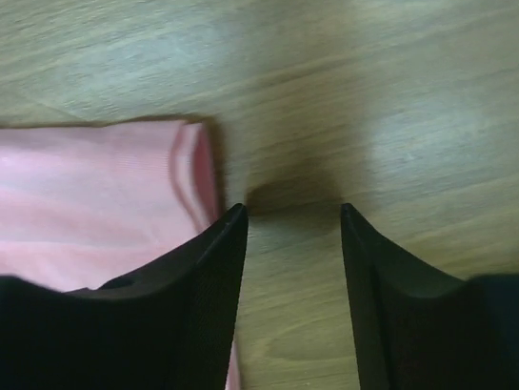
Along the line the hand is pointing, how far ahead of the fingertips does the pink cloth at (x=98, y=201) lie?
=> Something like 0.7 cm.
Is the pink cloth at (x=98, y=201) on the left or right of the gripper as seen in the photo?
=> Easy: left.
